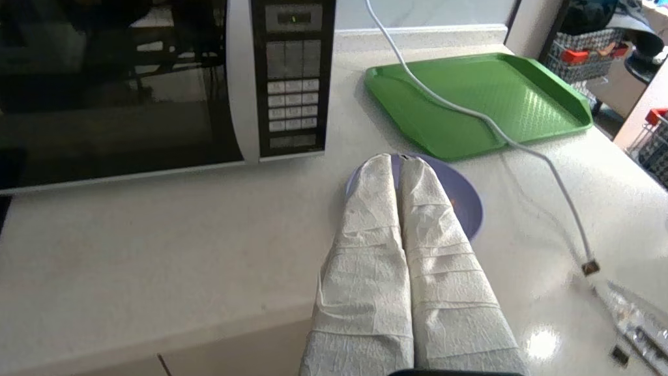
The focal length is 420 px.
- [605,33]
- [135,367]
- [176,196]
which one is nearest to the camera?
[135,367]

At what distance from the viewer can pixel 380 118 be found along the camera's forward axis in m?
0.766

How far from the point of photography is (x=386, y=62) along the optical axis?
937mm

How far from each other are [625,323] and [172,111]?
0.630 m

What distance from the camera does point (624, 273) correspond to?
57.0 centimetres

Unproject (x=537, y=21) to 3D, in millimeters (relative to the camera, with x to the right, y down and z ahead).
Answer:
(603, -493, 1211)

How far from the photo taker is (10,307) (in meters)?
0.465

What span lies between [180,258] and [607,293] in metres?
0.560

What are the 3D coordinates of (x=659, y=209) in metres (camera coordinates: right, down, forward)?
(0.536, 0.035, 0.661)

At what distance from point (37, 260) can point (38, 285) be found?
3.5 centimetres

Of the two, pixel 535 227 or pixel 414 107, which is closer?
pixel 535 227

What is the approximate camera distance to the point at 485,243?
58.5 cm

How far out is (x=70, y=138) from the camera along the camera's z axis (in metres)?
0.517

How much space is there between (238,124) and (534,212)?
0.460 m

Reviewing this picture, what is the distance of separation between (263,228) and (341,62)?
1.540ft

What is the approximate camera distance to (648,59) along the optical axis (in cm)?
176.0

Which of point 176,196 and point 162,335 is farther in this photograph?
point 176,196

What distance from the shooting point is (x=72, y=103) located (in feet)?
1.597

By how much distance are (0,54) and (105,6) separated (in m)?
0.116

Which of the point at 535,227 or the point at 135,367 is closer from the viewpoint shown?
the point at 135,367

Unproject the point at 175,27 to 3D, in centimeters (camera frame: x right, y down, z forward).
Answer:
(-17.0, -17.2, 45.7)

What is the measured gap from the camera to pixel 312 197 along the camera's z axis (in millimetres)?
616

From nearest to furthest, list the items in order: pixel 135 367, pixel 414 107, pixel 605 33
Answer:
pixel 135 367 < pixel 414 107 < pixel 605 33
